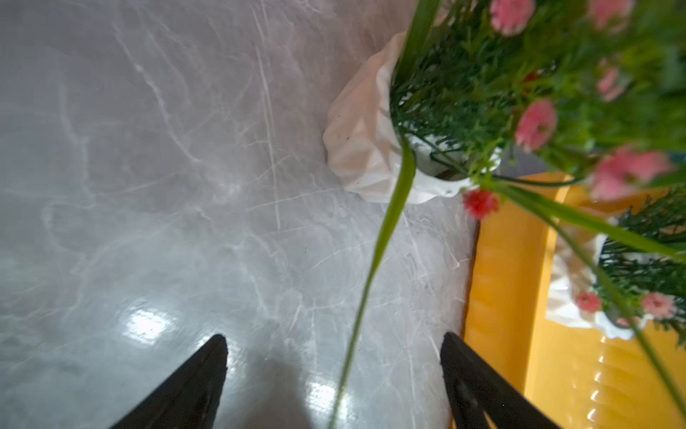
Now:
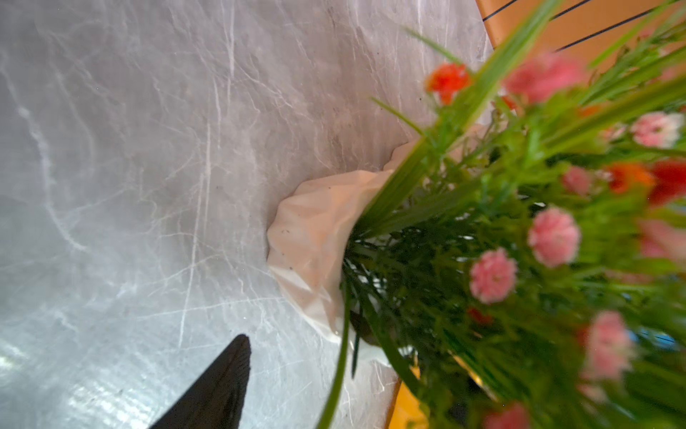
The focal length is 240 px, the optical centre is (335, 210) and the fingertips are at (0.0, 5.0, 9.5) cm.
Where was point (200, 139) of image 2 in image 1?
[254, 61]
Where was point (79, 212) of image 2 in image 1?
[189, 134]
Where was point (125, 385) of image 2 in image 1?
[251, 258]
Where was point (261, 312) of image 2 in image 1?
[334, 200]
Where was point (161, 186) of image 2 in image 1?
[236, 106]
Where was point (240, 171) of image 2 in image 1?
[290, 82]
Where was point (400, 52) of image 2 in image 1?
out of view
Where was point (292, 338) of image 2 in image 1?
[364, 221]
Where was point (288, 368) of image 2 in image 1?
[366, 245]
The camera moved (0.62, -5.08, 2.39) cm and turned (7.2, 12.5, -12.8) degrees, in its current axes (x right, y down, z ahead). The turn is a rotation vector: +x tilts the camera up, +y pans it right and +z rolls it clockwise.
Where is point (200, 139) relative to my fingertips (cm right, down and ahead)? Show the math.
Match in image 1: (254, 61)
Lens distortion: small
Corrected for the turn = (254, 61) rotated by (-7.2, -12.5, 12.8) degrees = (233, 70)
Disparity in y = 70 - 139 = -69 px
Pixels from centre = 70 - 210 = -140 px
Depth = (focal length * move down - pixels from centre * move ahead) / disparity = (240 * (-5.08) - (-140) * 2.39) / (-69) = (-1219.2 - (-334.6)) / (-69) = -884.6 / (-69) = 12.8 cm
Right of the camera ~ -7.2 cm
Down from the camera ~ -3.5 cm
From the fingertips = (right, down, depth) - fingertips = (-7.2, -3.5, 12.8) - (0.0, 5.0, 9.5) = (-7.2, -8.5, 3.3) cm
Between the fingers? no
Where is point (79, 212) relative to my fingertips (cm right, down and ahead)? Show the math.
Match in image 1: (189, 134)
Lens distortion: small
Corrected for the turn = (189, 134) rotated by (-7.2, -12.5, 12.8) degrees = (136, 116)
Disparity in y = 116 - 212 = -96 px
Pixels from centre = 116 - 210 = -94 px
Depth = (focal length * move down - pixels from centre * move ahead) / disparity = (240 * (-5.08) - (-94) * 2.39) / (-96) = (-1219.2 - (-224.66)) / (-96) = -994.54 / (-96) = 10.4 cm
Right of the camera = (x - centre x) * depth / focal length = (79 - 335) * 10.4 / 240 = -11.1 cm
Down from the camera = (y - centre y) * depth / focal length = (212 - 210) * 10.4 / 240 = 0.1 cm
From the fingertips = (right, down, depth) - fingertips = (-11.1, 0.1, 10.4) - (0.0, 5.0, 9.5) = (-11.1, -4.9, 0.9) cm
Between the fingers? no
